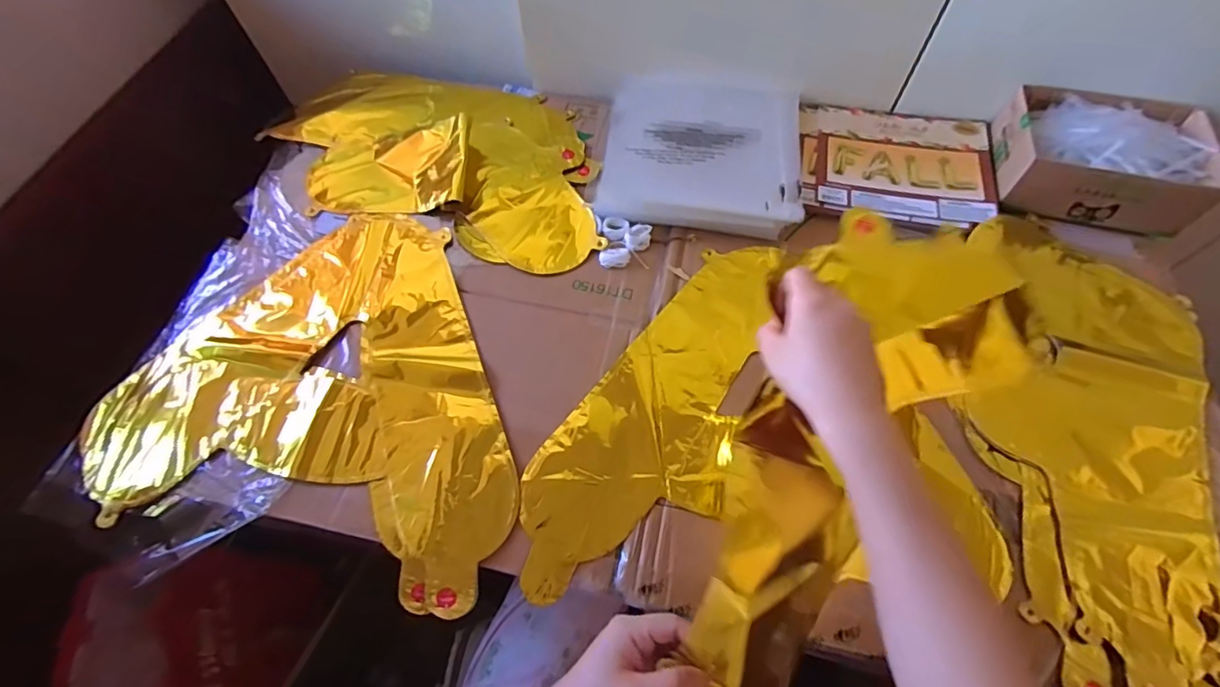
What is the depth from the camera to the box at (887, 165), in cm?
63.0
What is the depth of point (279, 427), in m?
0.52
